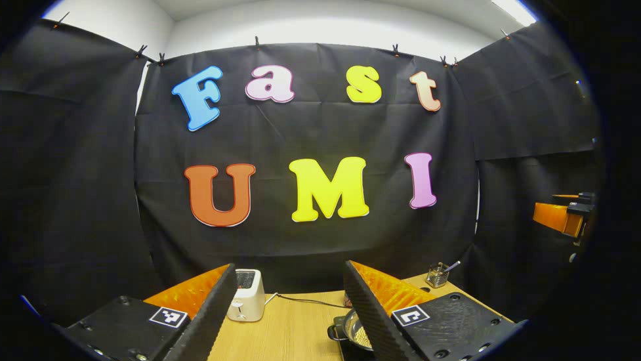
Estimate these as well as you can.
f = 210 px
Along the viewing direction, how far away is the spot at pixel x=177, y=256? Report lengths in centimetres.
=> Maybe 73.4 cm.
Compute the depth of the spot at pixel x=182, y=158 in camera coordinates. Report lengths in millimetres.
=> 754 mm from the camera.
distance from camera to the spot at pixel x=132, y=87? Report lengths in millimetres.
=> Roughly 594 mm.
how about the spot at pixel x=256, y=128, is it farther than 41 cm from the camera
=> yes
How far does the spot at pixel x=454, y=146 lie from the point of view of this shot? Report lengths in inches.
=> 36.0 in from the camera.
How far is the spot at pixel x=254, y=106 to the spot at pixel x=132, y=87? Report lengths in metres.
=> Around 0.647 m, point to point.
